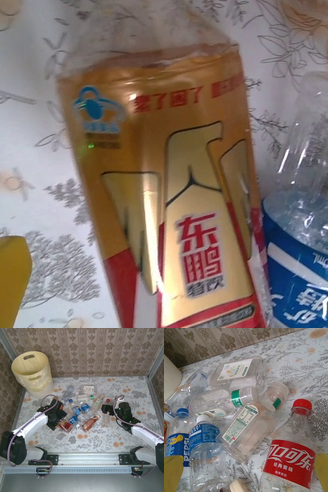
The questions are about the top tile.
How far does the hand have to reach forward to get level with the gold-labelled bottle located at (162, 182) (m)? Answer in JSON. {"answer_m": 0.008}
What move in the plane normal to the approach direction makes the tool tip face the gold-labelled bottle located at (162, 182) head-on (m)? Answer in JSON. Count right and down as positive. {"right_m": -0.007, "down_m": -0.018}
